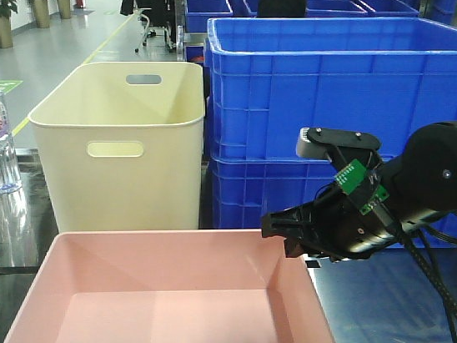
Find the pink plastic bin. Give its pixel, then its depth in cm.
(172, 299), 58.3 cm
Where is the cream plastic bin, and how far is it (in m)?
(121, 148), 0.946 m
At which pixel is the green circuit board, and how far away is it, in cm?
(354, 176), 34.1 cm
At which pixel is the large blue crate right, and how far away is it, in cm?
(269, 80), 55.8 cm
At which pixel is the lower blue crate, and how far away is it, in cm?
(241, 191), 63.8 cm
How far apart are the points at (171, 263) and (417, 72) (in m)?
0.425
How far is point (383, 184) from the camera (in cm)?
31.7
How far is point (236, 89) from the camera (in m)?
0.564
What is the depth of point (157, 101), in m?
0.906
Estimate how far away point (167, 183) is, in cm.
60.0
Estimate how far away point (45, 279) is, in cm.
49.1
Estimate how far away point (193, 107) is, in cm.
89.5
